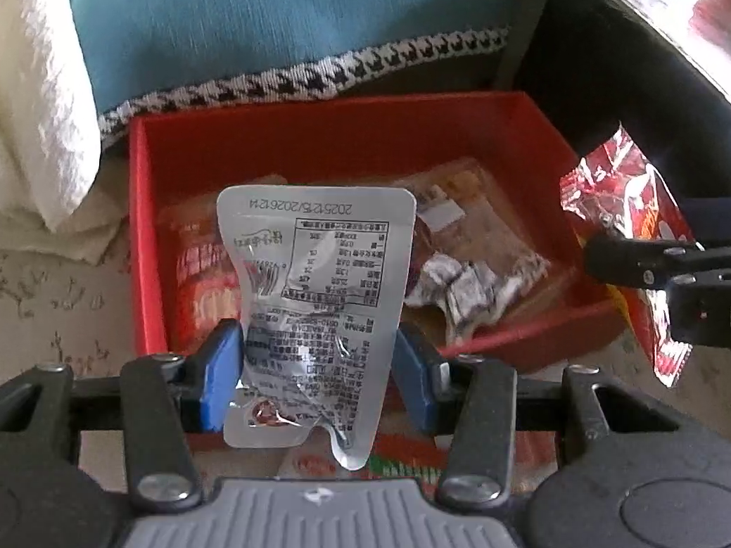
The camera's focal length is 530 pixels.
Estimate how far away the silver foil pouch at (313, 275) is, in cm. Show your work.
Physical size ≈ 7.0 cm
Opposite edges: (310, 430), (316, 186)
Apparent size = √((316 − 310)² + (430 − 186)²) = 244 px
Depth = focal length × physical size ÷ apparent size = 530 × 7.0 ÷ 244 = 15.2 cm
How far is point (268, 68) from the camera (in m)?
0.296
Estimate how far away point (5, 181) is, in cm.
24.4
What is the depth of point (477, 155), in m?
0.391
